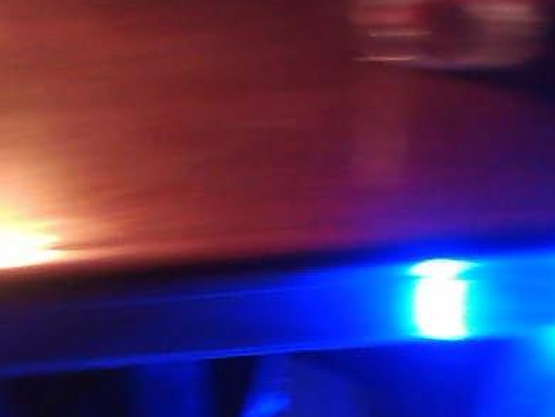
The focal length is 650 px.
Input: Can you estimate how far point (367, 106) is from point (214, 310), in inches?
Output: About 4.6 in.
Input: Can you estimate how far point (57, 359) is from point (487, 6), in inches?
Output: About 10.8 in.
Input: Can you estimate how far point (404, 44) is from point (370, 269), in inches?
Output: About 5.5 in.
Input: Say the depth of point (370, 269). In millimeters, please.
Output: About 234 mm.
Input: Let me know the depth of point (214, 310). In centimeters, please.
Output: About 24.2 cm.
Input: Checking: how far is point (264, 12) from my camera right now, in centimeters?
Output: About 35.7 cm.
